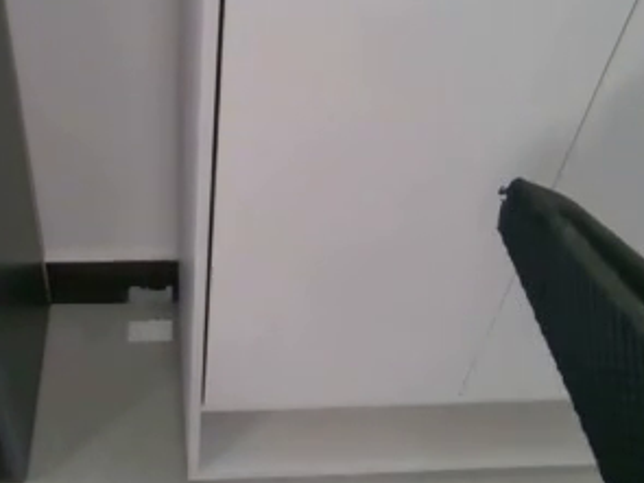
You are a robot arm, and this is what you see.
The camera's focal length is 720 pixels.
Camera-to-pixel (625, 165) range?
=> 0.572 meters
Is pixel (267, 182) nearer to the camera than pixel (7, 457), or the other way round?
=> pixel (267, 182)
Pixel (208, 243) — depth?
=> 0.550 meters
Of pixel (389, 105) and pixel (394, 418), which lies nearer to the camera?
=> pixel (389, 105)
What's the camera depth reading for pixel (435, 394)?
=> 0.729 meters
